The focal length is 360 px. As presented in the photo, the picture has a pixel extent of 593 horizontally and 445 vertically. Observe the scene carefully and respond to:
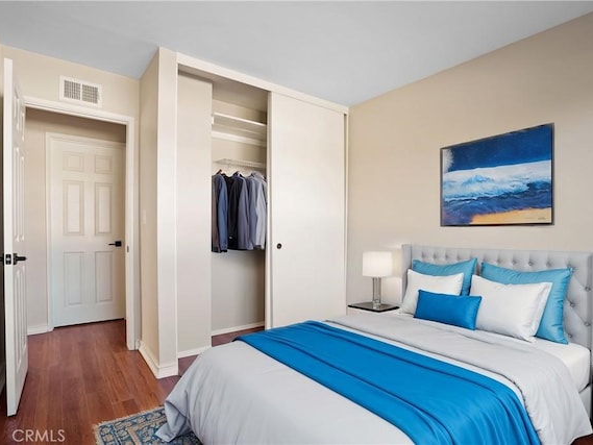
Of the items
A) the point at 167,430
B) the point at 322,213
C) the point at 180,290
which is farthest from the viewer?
the point at 322,213

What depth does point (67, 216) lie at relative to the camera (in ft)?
13.2

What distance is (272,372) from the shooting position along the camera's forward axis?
5.17 ft

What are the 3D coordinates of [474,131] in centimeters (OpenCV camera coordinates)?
(143, -73, 289)

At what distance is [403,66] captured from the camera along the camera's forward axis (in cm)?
307

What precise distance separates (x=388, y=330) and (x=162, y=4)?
2437 mm

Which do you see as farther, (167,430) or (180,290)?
(180,290)

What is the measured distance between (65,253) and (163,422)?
9.08ft

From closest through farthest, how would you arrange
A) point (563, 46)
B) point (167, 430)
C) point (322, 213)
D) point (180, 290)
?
point (167, 430)
point (563, 46)
point (180, 290)
point (322, 213)

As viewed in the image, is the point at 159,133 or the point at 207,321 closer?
the point at 159,133

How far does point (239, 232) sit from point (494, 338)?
7.49 ft

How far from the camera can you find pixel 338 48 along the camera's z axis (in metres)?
2.78

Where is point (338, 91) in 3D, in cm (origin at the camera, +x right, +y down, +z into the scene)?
(42, -132, 362)

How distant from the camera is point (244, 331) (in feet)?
12.9

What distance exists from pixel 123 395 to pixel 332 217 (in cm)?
250

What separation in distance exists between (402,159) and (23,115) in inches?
126

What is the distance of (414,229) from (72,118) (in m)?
3.82

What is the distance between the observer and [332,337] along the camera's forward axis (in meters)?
2.04

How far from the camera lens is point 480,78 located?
9.39 feet

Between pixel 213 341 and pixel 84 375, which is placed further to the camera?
pixel 213 341

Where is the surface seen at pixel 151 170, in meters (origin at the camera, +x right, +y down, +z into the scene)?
(-1.17, -0.42, 2.89)

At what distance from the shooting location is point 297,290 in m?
3.63

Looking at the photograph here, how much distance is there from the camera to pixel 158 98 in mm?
2731
